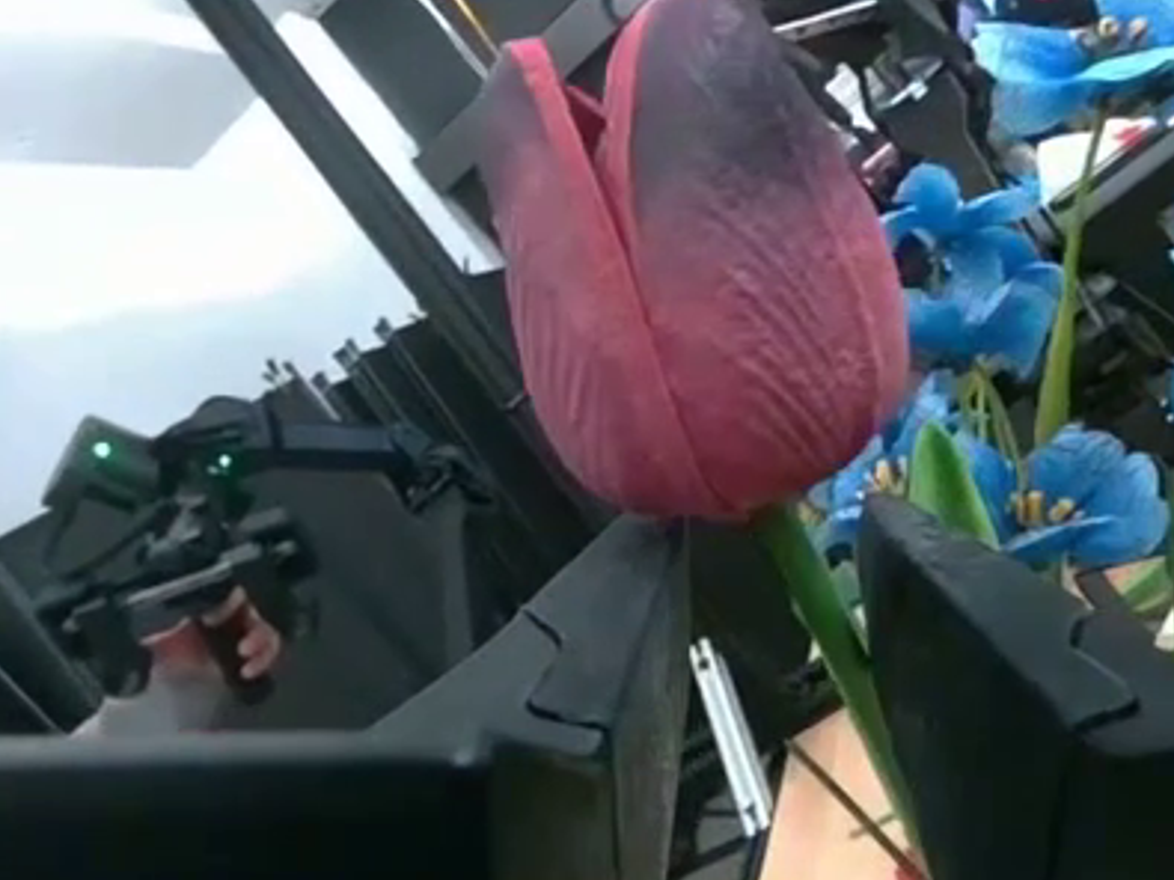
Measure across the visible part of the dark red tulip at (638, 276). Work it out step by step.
True size: about 3.7 cm
Edges: (515, 321), (862, 195)
Size in pixels = sqrt((862 - 515)^2 + (321 - 195)^2) = 369 px
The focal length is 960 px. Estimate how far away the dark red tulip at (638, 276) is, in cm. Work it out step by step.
Distance from the camera = focal length * true size / size in pixels = 960 * 3.7 / 369 = 9.6 cm
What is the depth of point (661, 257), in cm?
9.1
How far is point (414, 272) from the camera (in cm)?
76.9
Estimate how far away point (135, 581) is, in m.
0.684
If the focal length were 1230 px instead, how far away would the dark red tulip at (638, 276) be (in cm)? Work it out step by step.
Distance from the camera = focal length * true size / size in pixels = 1230 * 3.7 / 369 = 12.3 cm
